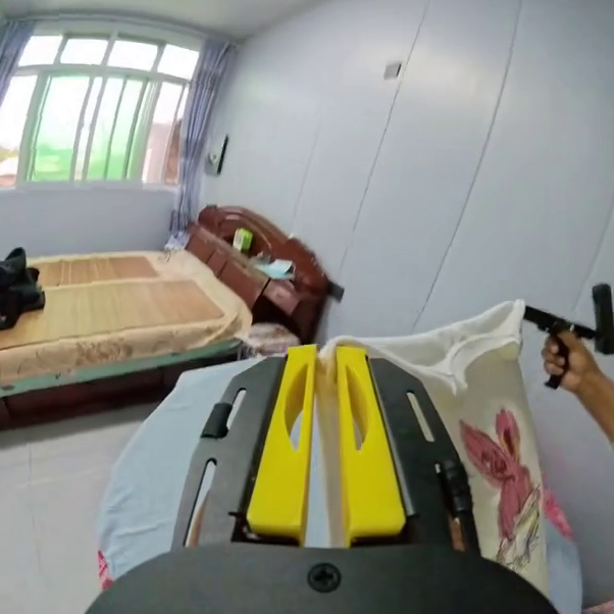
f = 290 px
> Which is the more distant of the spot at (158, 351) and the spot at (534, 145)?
The spot at (158, 351) is deeper.
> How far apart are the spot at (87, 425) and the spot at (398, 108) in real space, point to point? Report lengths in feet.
roughly 9.4 feet
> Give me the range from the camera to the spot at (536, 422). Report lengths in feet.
I'd estimate 3.2 feet.
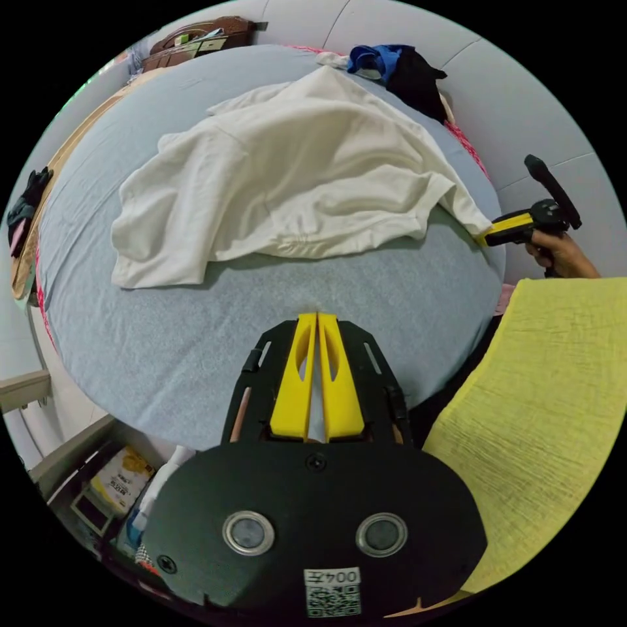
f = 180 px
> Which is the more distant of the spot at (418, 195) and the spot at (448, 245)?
The spot at (448, 245) is deeper.
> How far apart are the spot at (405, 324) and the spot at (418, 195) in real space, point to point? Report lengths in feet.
roughly 0.6 feet
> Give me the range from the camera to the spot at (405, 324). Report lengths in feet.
I'd estimate 0.8 feet.
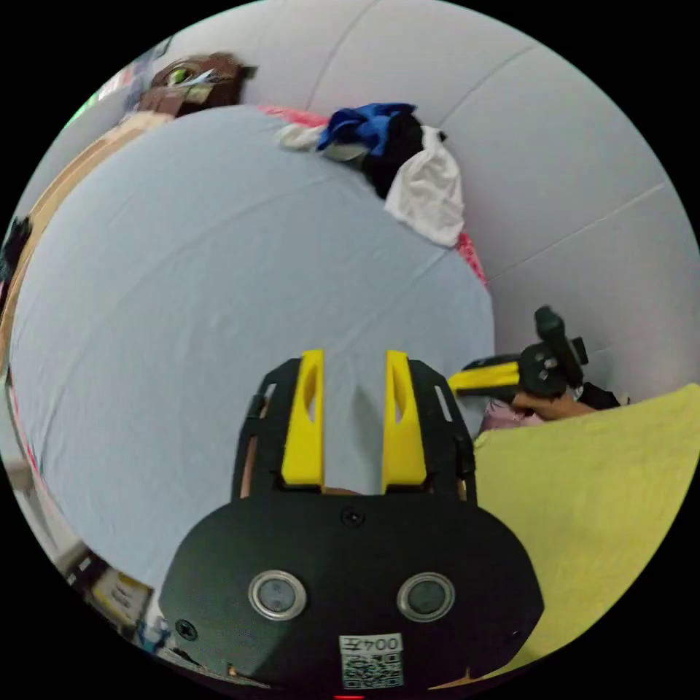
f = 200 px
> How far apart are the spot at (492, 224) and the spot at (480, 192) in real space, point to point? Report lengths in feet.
roughly 0.4 feet
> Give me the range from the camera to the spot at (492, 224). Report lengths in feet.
I'd estimate 1.9 feet.
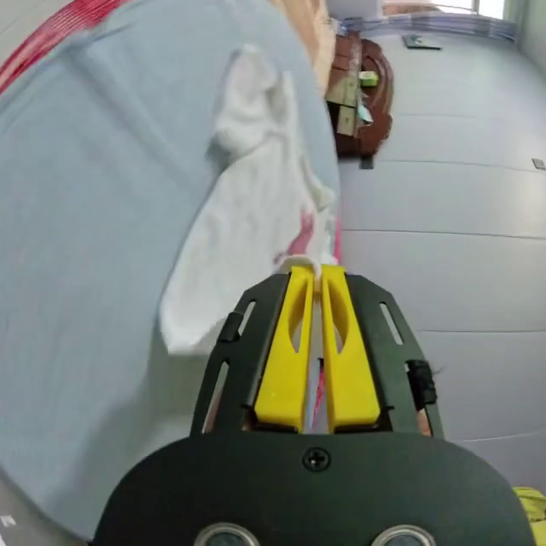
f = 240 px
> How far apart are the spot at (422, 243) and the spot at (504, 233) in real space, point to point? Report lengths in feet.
roughly 2.0 feet
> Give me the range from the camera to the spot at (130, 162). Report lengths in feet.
I'd estimate 0.8 feet.
